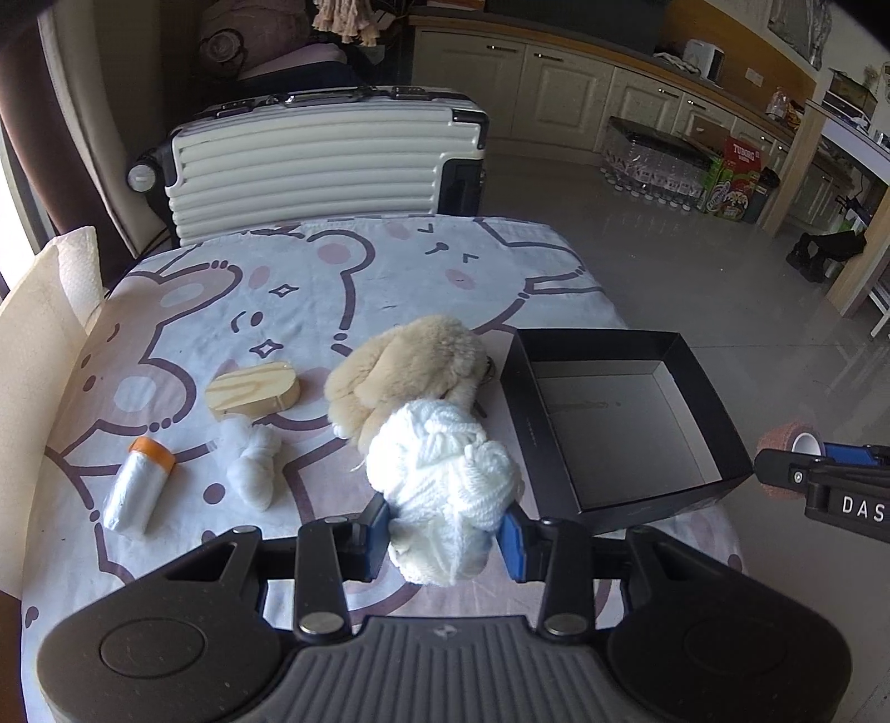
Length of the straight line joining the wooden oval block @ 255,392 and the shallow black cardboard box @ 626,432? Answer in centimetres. 36.2
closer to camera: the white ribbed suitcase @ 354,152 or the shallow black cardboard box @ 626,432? shallow black cardboard box
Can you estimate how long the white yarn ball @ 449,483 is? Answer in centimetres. 6.5
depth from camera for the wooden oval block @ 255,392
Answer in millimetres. 356
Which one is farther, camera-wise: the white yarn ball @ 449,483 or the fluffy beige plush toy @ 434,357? fluffy beige plush toy
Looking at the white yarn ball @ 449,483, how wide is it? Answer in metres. 0.044
